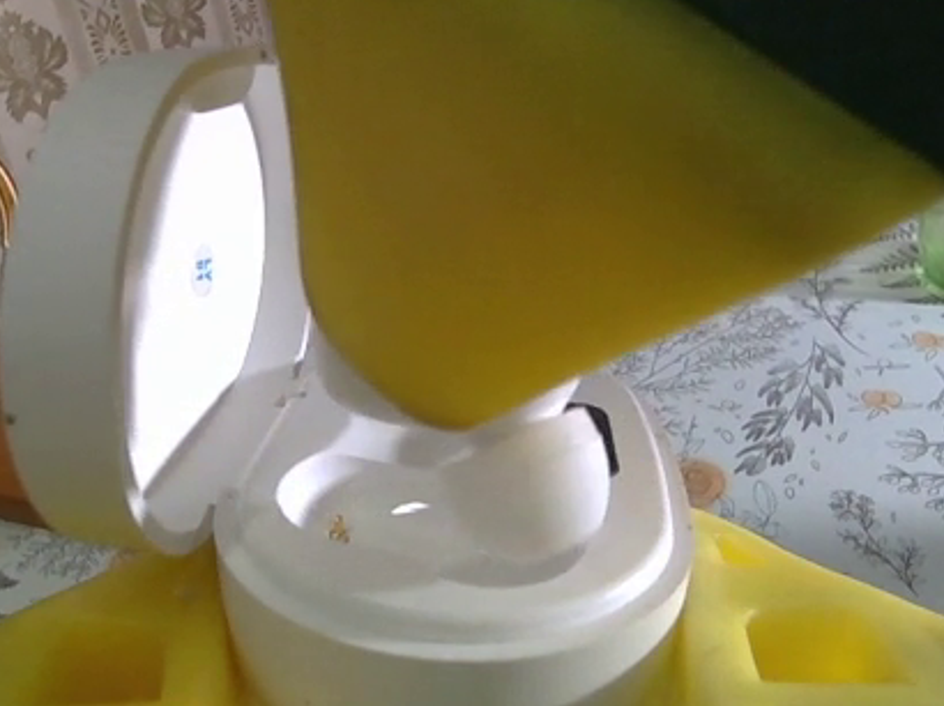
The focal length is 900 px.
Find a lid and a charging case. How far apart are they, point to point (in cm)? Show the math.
Lid: at (203, 323), depth: about 8.9 cm
Charging case: at (337, 633), depth: about 5.9 cm
Offset in the image plane: about 2.5 cm
Depth offset = 8.9 - 5.9 = 3.0 cm
Straight-line distance = sqrt(offset in the image plane^2 + depth offset^2) = sqrt(2.5^2 + 3.0^2) = 3.9 cm
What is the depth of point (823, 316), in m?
0.487
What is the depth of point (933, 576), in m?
0.335
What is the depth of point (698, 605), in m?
0.068
